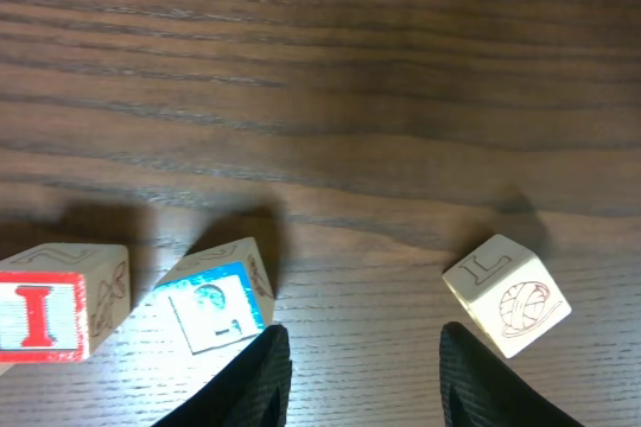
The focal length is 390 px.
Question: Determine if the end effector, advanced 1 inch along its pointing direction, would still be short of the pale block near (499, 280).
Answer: Yep

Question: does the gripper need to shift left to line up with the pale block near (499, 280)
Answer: Nope

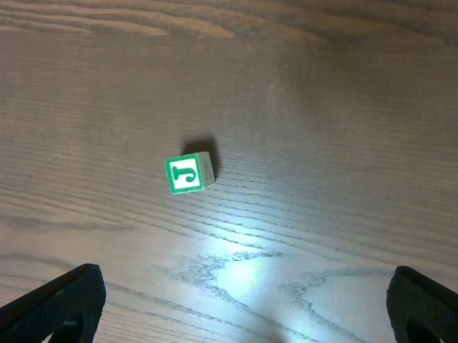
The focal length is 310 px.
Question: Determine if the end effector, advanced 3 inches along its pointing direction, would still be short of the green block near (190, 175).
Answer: Yep

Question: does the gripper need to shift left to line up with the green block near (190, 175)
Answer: Yep

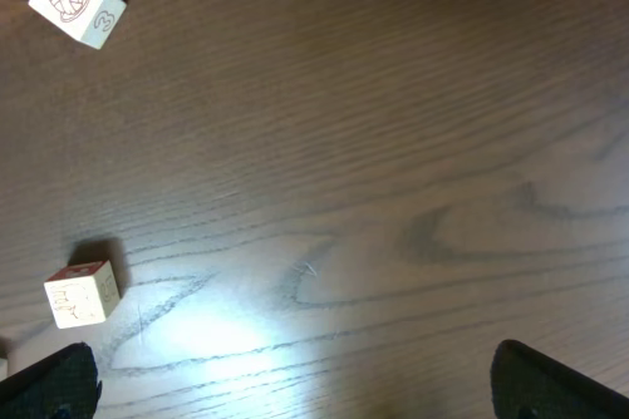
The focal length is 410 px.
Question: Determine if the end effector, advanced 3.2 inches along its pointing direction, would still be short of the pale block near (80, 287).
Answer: Yep

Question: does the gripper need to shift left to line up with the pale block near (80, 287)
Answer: Yep

